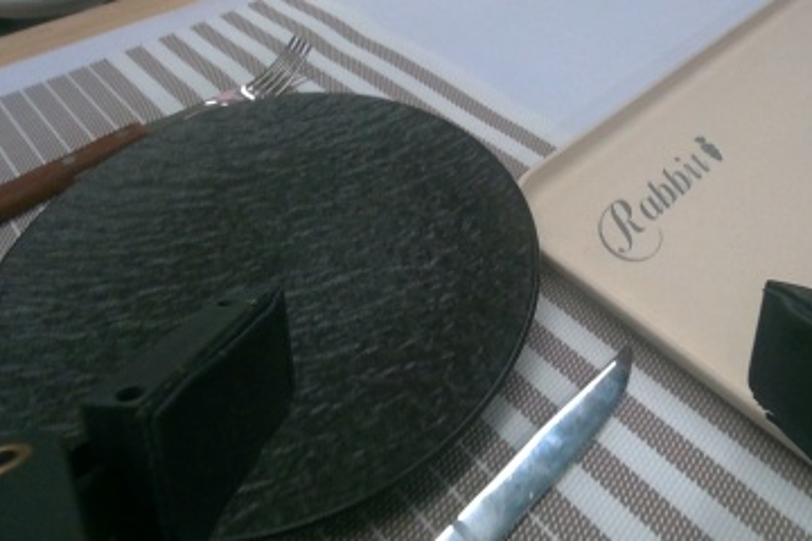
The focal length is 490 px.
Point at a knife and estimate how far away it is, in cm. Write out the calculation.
Location: (544, 458)
Opposite edges: (528, 440), (564, 474)
Size in pixels = sqrt((564 - 528)^2 + (474 - 440)^2) = 50 px
Real size ≈ 1.6 cm
Depth = focal length * real size / size in pixels = 490 * 1.6 / 50 = 15.7 cm
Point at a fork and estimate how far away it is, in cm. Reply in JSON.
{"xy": [271, 68], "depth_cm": 30.9}
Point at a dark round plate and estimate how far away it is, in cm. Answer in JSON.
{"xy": [271, 260], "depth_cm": 20.8}
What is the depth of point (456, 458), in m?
0.169
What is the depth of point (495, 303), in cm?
18.5
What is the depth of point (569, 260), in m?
0.216
